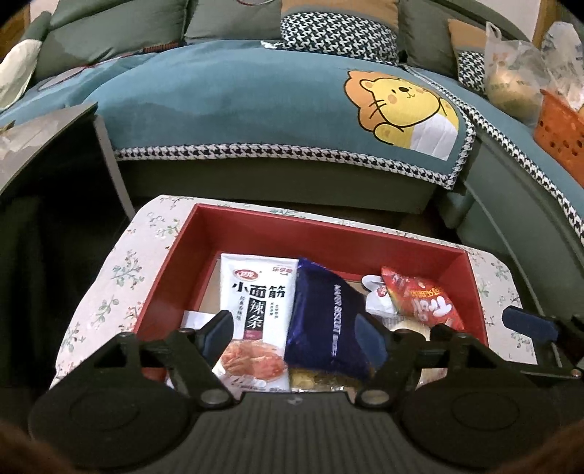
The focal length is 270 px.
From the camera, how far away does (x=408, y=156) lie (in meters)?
0.442

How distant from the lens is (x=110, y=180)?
42.5 cm

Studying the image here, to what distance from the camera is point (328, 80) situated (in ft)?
1.224

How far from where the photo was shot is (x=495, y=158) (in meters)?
0.384

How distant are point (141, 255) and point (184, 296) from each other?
0.100 meters

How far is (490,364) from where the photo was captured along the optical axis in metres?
0.065

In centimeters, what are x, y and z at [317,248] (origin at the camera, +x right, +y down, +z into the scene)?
(2.3, -0.5, 26.7)

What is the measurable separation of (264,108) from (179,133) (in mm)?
146

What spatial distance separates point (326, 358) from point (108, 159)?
492 mm

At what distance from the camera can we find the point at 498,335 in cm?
25.5

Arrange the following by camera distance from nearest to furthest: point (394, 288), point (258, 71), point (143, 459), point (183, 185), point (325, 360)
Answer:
point (143, 459) → point (325, 360) → point (394, 288) → point (258, 71) → point (183, 185)

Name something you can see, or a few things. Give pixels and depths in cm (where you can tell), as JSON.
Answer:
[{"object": "white spicy-strip packet", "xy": [256, 303], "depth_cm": 21.3}, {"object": "blue wafer biscuit pack", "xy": [328, 321]}, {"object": "small white packet", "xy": [373, 305], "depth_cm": 25.0}, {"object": "teal lion cover", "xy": [292, 102], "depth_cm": 38.1}, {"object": "red box", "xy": [328, 226], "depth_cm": 24.5}, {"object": "dark cabinet", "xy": [47, 175]}]

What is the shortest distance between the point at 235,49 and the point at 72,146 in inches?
19.56

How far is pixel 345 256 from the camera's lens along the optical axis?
0.887 ft

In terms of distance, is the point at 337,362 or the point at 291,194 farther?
the point at 291,194

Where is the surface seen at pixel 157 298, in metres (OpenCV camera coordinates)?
(-0.107, 0.035, 0.191)

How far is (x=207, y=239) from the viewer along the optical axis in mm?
274

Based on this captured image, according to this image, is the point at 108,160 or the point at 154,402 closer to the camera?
the point at 154,402
